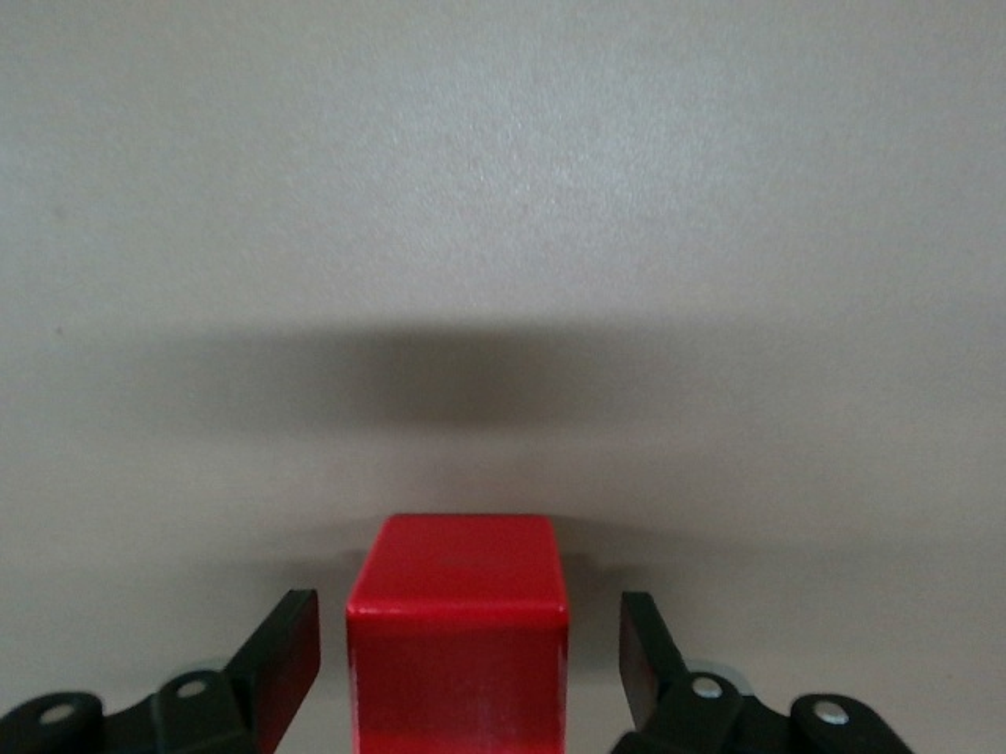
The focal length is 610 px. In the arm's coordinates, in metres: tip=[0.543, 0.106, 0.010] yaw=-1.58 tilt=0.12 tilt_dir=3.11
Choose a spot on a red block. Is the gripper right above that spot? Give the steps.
Red block: at (455, 629)
Spot straight below the gripper: (469, 613)
Gap right in the picture ≈ -0.001 m
Gap up in the picture ≈ 0.013 m (measured parallel to the ground, though from here the point appears below the landing spot)
Picture right, in the arm's axes = (cos(yaw), sin(yaw)) = (cos(-1.58), sin(-1.58)) = (-0.009, -1.000)
Picture up, in the arm's axes = (-sin(yaw), cos(yaw)) = (1.000, -0.009)
Move = gap right × picture right + gap up × picture up = -0.001 × (-0.009, -1.000) + 0.013 × (1.000, -0.009) = (0.013, 0.001) m
New position = tip + move = (0.543, 0.106) + (0.013, 0.001) = (0.556, 0.107) m
Distance to move = √(0.013² + 0.001²) = 0.013 m
Lined up (within 0.02 m)? 0.013 < 0.02, so yes
